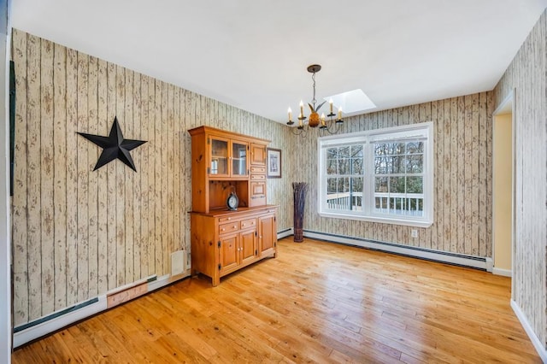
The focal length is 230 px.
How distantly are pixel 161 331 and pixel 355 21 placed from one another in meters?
3.05

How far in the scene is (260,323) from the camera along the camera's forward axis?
213 centimetres

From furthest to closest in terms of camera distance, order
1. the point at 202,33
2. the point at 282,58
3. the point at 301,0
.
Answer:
the point at 282,58 → the point at 202,33 → the point at 301,0

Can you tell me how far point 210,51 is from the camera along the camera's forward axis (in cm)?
221

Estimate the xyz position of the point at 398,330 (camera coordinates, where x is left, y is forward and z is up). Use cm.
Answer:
(-110, 203, -131)

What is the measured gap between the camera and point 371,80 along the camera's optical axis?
111 inches

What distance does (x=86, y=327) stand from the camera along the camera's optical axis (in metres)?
2.08

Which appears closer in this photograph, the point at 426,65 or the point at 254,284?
the point at 426,65

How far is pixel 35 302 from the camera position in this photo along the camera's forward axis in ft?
6.42

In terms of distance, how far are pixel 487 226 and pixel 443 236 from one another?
548mm

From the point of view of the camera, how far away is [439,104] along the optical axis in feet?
11.7

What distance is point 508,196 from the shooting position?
3.04 meters

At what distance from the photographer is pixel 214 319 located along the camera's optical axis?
2191 millimetres

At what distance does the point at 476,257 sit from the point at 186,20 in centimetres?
457

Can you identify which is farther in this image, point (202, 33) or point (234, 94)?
point (234, 94)

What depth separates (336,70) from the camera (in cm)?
255

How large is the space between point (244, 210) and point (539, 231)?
2.93 metres

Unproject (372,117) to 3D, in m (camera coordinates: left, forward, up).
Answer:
(-1.80, 4.18, 1.18)

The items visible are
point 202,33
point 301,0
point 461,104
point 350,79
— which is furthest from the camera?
point 461,104

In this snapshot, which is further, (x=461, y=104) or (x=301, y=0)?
(x=461, y=104)

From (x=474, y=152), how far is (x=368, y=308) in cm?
277

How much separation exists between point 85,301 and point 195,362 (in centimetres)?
138

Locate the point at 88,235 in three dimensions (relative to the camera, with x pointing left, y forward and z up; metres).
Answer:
(1.82, 2.26, -0.53)
